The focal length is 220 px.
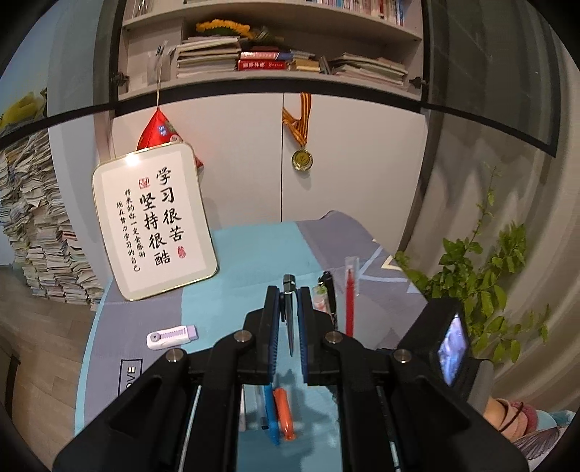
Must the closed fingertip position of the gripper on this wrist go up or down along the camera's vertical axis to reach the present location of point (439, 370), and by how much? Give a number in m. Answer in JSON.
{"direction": "down", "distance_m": 0.051}

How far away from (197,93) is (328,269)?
1.809 feet

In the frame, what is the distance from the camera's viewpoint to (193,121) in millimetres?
493

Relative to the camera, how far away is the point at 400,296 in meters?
0.342

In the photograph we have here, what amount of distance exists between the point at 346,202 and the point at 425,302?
478 millimetres

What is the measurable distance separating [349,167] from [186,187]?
0.514m

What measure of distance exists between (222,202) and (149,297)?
1.299 feet

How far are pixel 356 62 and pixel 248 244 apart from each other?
71.2cm

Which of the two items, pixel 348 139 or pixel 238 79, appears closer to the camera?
pixel 238 79

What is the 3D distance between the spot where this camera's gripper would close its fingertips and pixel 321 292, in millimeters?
71

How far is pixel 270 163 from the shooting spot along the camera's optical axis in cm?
61.4

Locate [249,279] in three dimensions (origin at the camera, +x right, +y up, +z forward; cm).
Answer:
(-7.2, -7.2, 37.1)

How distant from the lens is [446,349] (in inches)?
4.45

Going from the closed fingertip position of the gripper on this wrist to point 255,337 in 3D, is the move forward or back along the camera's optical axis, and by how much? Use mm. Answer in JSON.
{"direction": "back", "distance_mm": 52}

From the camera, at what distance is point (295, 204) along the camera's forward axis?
2.323ft

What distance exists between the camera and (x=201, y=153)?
0.549 meters

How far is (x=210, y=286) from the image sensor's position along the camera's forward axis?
0.350m

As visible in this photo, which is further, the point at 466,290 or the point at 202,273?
the point at 466,290

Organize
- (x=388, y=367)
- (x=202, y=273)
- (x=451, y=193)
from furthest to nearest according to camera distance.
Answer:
(x=451, y=193)
(x=202, y=273)
(x=388, y=367)

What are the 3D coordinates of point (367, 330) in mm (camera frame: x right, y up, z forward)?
(111, -136, 290)

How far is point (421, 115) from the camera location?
23.78 inches

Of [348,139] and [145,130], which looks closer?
[145,130]

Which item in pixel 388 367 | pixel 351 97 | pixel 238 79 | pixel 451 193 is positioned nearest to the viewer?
pixel 388 367

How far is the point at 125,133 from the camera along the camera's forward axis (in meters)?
0.450

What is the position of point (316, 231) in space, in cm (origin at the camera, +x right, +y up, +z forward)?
(5.7, 1.3, 50.5)

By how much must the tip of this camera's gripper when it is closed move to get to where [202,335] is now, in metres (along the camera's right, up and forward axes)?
(-0.125, -0.103, 0.142)

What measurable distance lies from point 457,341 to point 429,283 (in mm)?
497
